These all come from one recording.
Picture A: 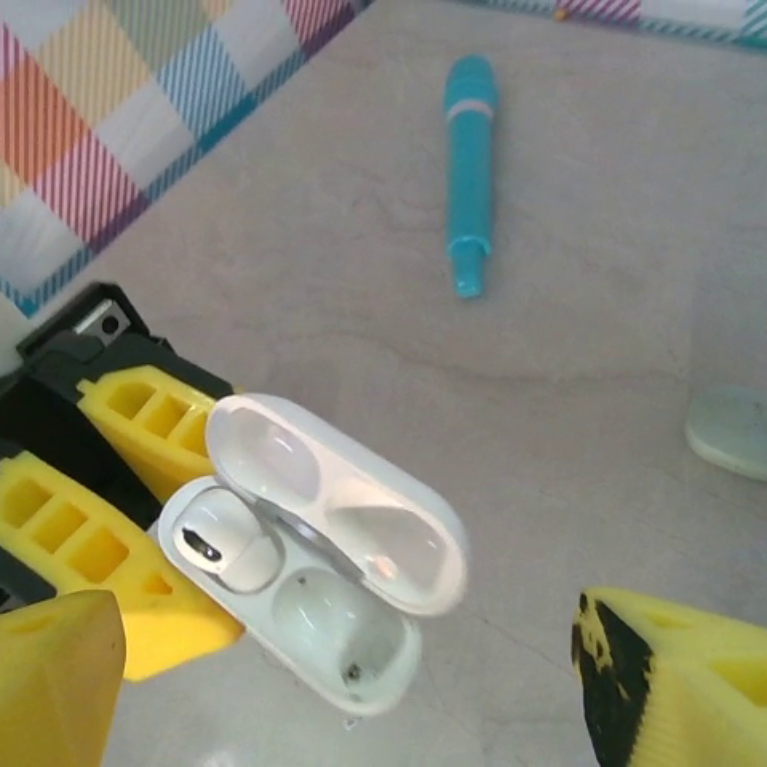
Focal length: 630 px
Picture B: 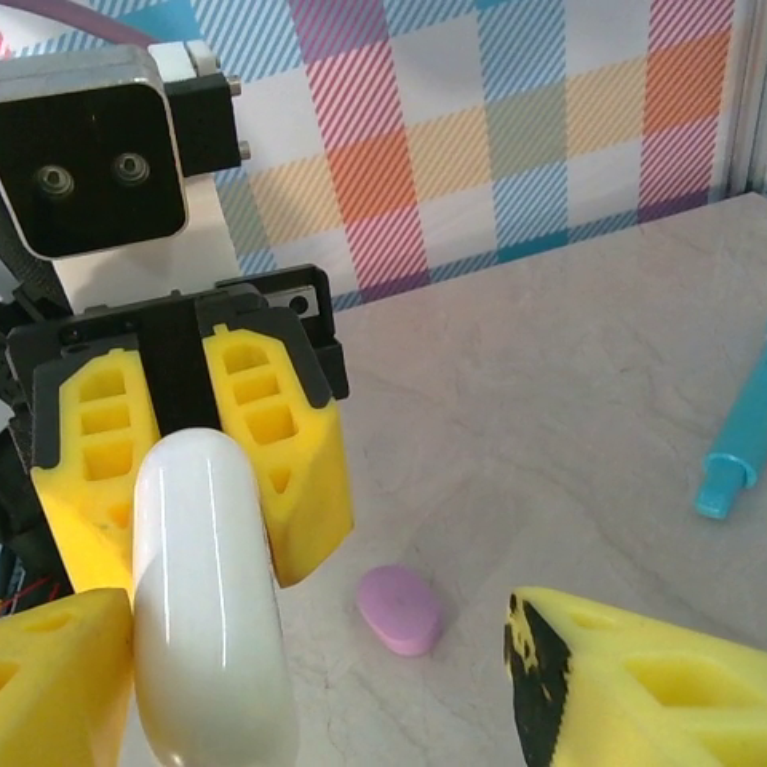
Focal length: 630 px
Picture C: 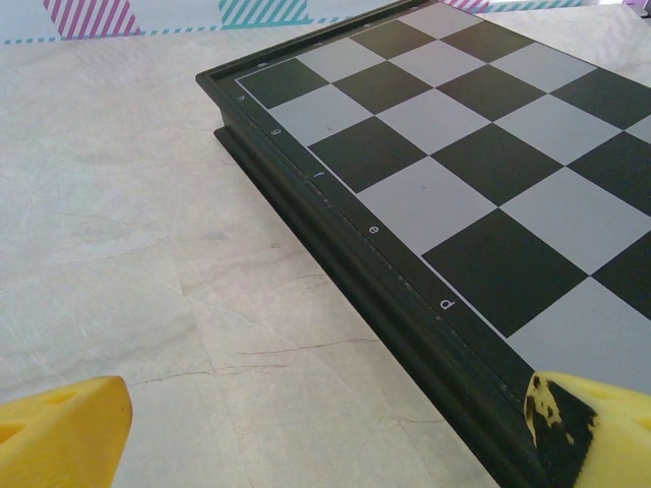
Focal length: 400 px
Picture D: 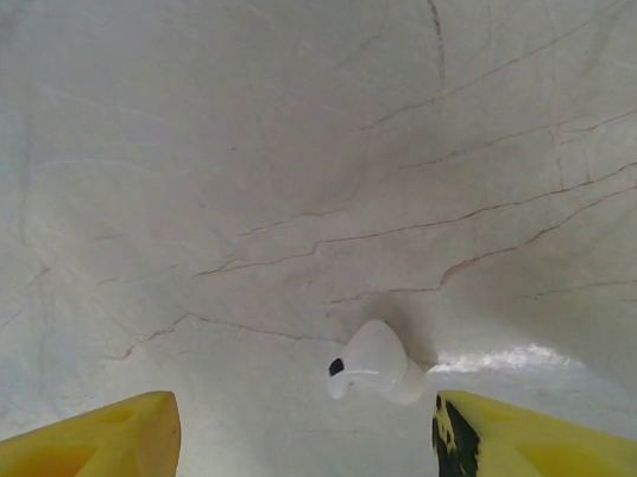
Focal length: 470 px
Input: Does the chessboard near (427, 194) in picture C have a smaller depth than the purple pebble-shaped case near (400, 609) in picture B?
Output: yes
